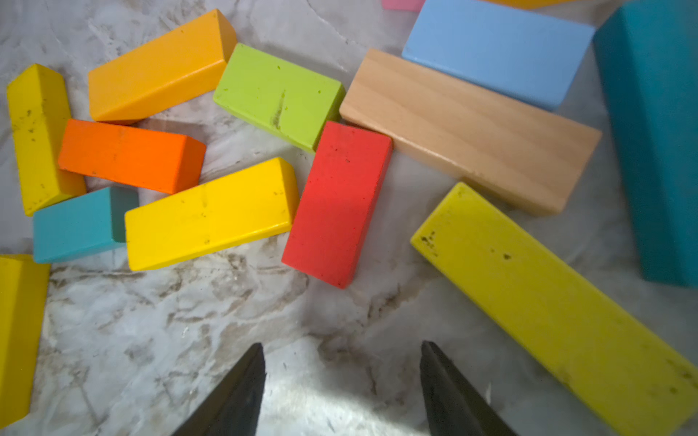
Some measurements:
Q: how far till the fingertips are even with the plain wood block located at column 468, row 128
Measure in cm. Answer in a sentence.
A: I'd say 3.3 cm.
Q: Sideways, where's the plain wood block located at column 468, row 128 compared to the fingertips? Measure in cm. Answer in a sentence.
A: It comes to 4.6 cm right.
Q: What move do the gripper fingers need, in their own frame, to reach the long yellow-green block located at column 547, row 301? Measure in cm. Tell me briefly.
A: About 6.7 cm right, 2.8 cm up and 0.2 cm back.
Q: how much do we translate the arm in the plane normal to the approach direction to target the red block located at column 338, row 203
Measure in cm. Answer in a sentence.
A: You'd go 0.3 cm left and 4.8 cm up.
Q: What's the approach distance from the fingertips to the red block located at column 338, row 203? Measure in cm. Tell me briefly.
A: Around 2.9 cm to go.
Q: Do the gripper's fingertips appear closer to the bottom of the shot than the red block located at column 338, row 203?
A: Yes.
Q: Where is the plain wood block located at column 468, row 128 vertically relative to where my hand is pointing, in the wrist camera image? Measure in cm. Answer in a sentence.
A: Nudge it 7.5 cm up.
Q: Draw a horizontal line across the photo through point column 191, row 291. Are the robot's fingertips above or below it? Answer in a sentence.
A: In the photo, the robot's fingertips are below point column 191, row 291.
